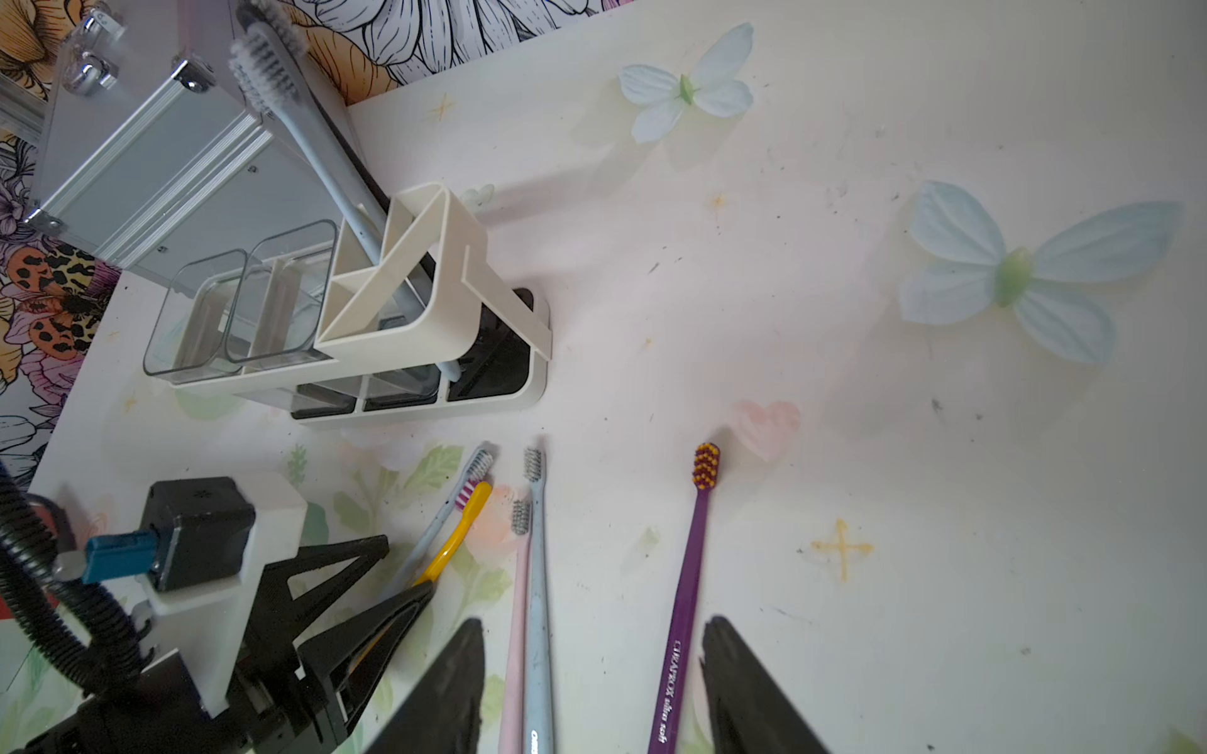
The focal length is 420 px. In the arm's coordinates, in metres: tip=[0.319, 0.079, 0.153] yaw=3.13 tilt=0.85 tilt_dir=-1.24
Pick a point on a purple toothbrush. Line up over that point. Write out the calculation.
Purple toothbrush: at (693, 558)
Going straight down, the gripper lands at: (692, 586)
Gap right in the image: about 0.001 m
Gap up in the image: about 0.013 m
Image right, in the arm's axes = (cos(yaw), sin(yaw)) = (cos(3.13), sin(3.13)) = (-1.000, 0.012)
Image up, in the arm's axes = (-sin(yaw), cos(yaw)) = (-0.012, -1.000)
Move = gap right * image right + gap up * image up = 0.001 * (-1.000, 0.012) + 0.013 * (-0.012, -1.000) = (-0.001, -0.013) m
Goal = tip + move = (0.319, 0.079) + (-0.001, -0.013) = (0.318, 0.066) m
Distance to move = sqrt((-0.001)^2 + (-0.013)^2) = 0.013 m
Already lined up (within 0.02 m)? 0.013 < 0.02, so yes
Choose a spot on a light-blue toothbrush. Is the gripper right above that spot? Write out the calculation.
Light-blue toothbrush: at (538, 673)
Going straight down, the gripper lands at: (692, 586)
Gap right in the image: about -0.087 m
Gap up in the image: about -0.045 m
Image right, in the arm's axes = (cos(yaw), sin(yaw)) = (cos(3.13), sin(3.13)) = (-1.000, 0.012)
Image up, in the arm's axes = (-sin(yaw), cos(yaw)) = (-0.012, -1.000)
Move = gap right * image right + gap up * image up = -0.087 * (-1.000, 0.012) + (-0.045) * (-0.012, -1.000) = (0.088, 0.044) m
Goal = tip + move = (0.319, 0.079) + (0.088, 0.044) = (0.407, 0.123) m
Distance to move = sqrt(0.088^2 + 0.044^2) = 0.098 m
Lined up (within 0.02 m)? 0.098 >= 0.02, so no
